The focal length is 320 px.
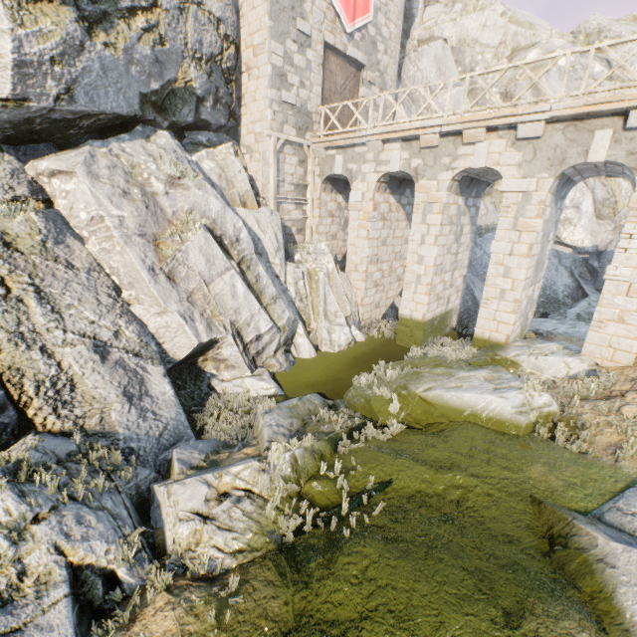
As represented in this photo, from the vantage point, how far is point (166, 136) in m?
10.4

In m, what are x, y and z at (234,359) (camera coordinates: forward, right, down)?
(10.02, -2.64, 1.30)

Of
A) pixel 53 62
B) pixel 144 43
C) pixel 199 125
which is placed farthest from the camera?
pixel 199 125

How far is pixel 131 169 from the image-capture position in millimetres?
9234

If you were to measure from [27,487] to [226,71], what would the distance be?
47.5ft

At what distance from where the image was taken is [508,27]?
22688 millimetres

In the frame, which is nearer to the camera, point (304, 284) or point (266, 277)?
point (266, 277)

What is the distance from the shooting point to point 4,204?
7.23 m

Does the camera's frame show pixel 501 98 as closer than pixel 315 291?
No

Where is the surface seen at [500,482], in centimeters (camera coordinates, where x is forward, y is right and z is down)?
(557, 317, 286)

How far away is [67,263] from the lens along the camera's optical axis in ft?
25.5

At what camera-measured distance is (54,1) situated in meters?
7.48

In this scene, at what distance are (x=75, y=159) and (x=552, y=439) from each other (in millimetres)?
13074

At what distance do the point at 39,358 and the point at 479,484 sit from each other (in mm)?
8858

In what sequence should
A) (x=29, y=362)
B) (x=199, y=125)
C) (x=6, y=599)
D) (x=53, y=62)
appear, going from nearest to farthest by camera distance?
(x=6, y=599), (x=29, y=362), (x=53, y=62), (x=199, y=125)

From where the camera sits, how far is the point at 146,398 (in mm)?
7656

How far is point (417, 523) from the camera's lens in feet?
16.2

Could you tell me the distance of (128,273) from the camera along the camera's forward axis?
27.6 feet

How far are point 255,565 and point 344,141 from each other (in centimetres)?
1393

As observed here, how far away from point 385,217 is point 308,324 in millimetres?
5930

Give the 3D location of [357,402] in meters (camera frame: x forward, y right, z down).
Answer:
(8.70, 1.07, 2.30)

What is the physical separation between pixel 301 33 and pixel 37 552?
56.4 feet

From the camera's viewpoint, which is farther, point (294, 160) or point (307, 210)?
point (307, 210)
